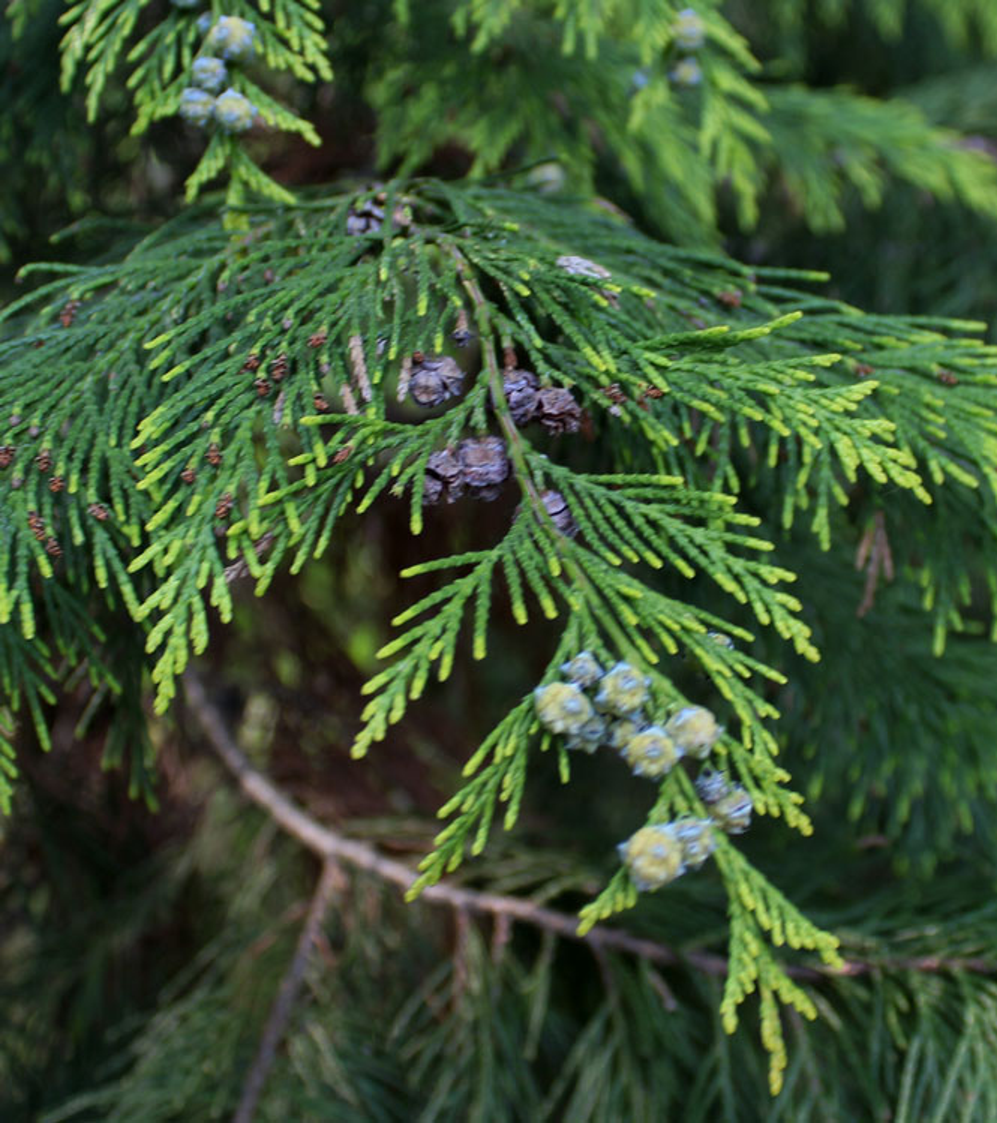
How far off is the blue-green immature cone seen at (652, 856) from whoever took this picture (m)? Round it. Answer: ~0.23 meters.
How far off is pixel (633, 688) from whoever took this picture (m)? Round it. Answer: ~0.23 meters.
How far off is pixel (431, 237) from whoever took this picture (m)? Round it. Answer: ~0.27 meters.
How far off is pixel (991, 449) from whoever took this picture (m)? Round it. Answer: ~0.27 meters.
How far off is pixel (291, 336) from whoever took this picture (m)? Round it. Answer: ~0.26 meters.
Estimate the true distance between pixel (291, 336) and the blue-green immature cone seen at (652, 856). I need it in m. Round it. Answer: ~0.10 meters.
